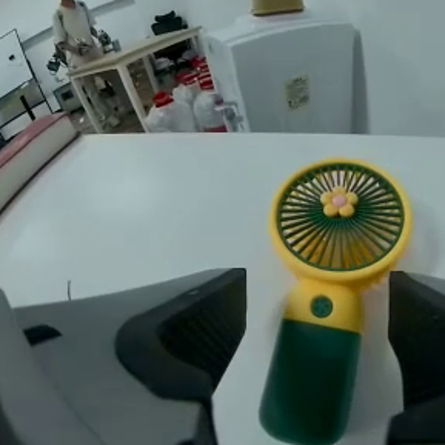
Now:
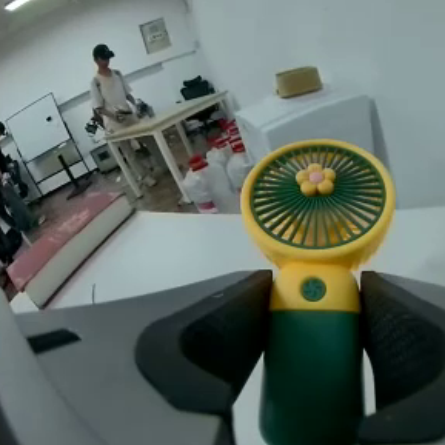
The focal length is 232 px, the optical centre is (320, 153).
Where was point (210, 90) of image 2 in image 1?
[182, 26]
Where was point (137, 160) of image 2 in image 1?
[101, 100]
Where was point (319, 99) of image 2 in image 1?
[298, 20]
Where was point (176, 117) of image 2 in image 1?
[142, 51]
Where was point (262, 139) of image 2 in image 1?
[227, 55]
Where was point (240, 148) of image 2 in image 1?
[209, 85]
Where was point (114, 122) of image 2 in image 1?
[77, 57]
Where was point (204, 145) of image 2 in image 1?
[171, 83]
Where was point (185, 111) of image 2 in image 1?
[153, 45]
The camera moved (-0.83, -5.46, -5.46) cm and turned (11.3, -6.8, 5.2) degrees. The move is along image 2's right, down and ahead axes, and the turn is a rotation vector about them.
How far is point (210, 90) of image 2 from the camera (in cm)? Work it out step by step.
Same point in image 1: (182, 26)
Lens distortion: too large to triangulate
Depth by eye ≈ 427.3 cm
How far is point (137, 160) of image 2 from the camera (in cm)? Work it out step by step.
Same point in image 1: (101, 100)
Lens distortion: too large to triangulate
Depth by eye ≈ 253.8 cm
